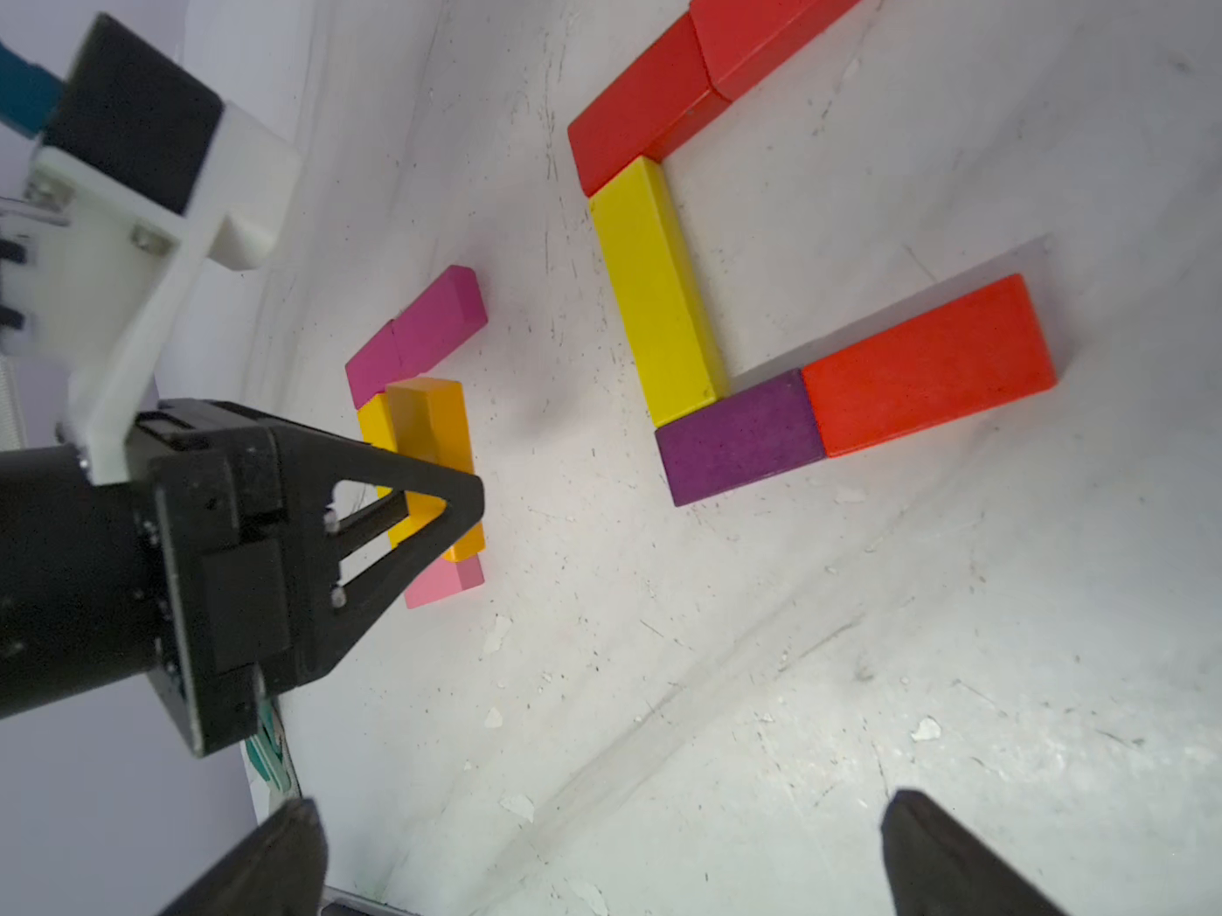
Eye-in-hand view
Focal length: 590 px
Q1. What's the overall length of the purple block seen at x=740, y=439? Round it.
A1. approximately 6 cm

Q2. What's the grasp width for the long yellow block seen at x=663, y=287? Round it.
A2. approximately 3 cm

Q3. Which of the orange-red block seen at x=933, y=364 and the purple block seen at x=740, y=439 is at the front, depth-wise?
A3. the orange-red block

